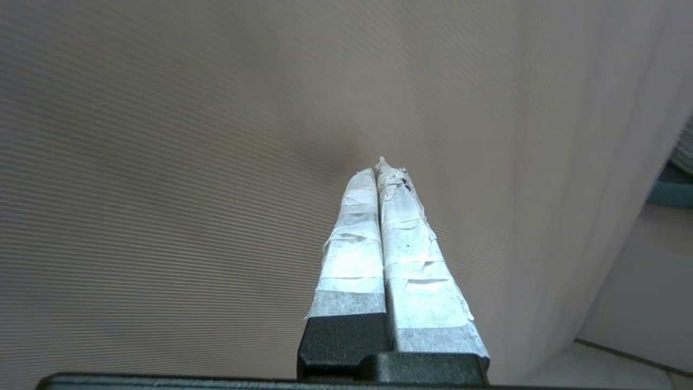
Prompt: the depth at the spot at (x=614, y=363)?
(a) 104.2 cm (b) 68.3 cm
Response: (b)

Prompt: Find the distance between the spot at (x=579, y=355) and the camera.
(a) 156.0 cm (b) 32.4 cm (c) 71.1 cm (d) 14.8 cm
Response: (c)

Prompt: how far away is the spot at (x=614, y=363) from the spot at (x=559, y=371)
(a) 1.6 cm (b) 3.0 cm (c) 5.5 cm (d) 10.2 cm
Response: (d)

